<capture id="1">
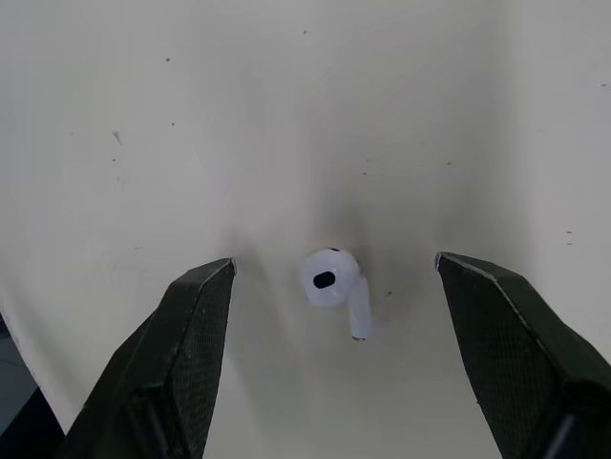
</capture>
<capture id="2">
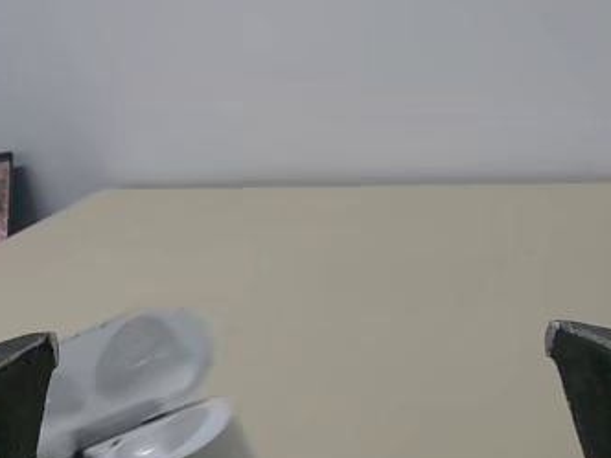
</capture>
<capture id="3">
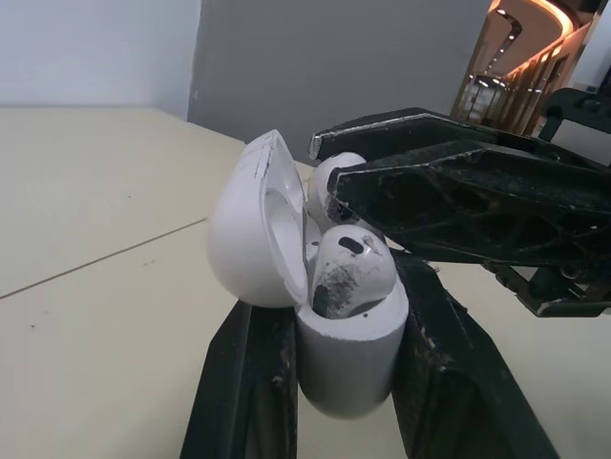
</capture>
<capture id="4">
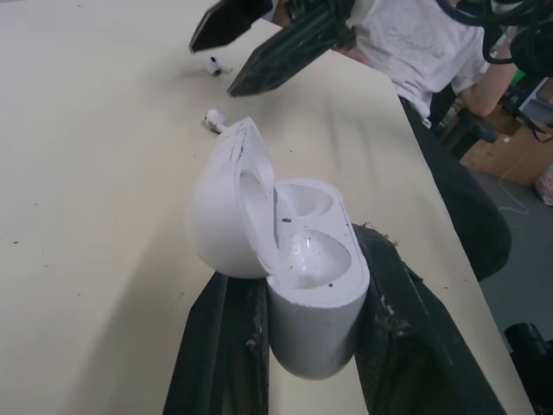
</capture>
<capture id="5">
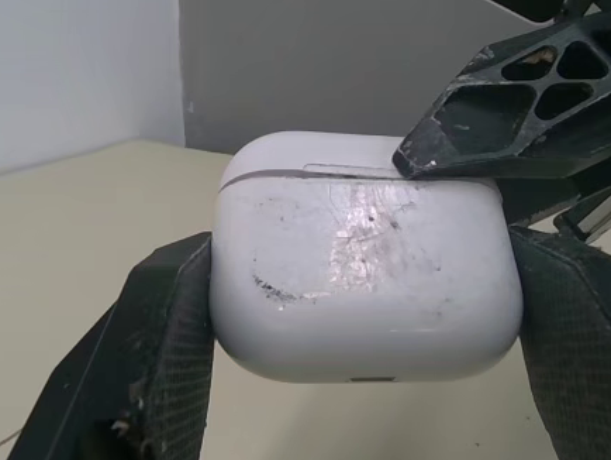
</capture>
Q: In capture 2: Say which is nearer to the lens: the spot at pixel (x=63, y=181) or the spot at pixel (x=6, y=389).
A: The spot at pixel (x=6, y=389)
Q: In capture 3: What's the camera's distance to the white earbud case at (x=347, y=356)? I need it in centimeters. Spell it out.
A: Six centimetres
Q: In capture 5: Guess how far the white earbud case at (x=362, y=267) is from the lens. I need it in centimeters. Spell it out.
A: Eight centimetres
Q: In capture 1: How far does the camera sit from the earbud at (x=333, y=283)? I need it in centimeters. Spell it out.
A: Ten centimetres
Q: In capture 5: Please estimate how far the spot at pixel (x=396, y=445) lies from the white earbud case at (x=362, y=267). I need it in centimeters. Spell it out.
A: Twenty centimetres
